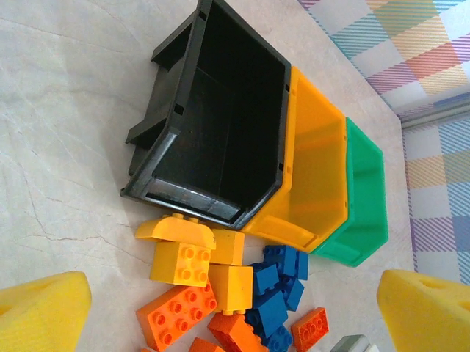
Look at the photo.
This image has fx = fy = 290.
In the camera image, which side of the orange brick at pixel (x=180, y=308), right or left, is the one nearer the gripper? right
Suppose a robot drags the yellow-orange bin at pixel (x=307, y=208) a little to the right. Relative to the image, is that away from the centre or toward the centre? away from the centre
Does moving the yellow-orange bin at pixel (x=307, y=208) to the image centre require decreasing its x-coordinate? yes
